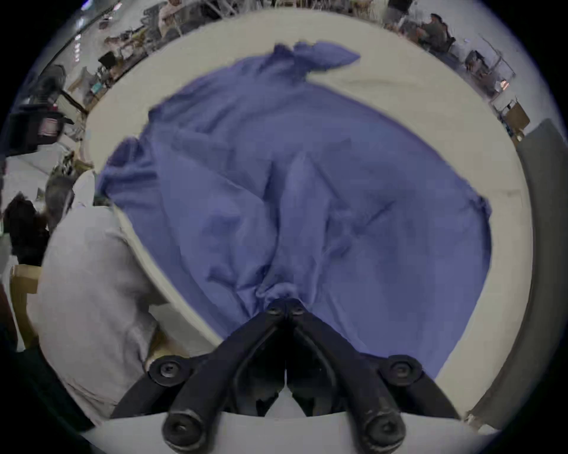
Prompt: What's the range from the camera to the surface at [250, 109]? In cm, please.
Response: roughly 15.3 centimetres

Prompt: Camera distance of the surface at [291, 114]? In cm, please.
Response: roughly 15.1 centimetres

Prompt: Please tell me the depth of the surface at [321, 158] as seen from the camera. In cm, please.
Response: roughly 13.9 centimetres

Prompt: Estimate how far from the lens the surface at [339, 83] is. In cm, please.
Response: roughly 18.0 centimetres

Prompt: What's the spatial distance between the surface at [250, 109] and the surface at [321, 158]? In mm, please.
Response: roughly 98 millimetres

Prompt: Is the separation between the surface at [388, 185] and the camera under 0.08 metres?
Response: nope

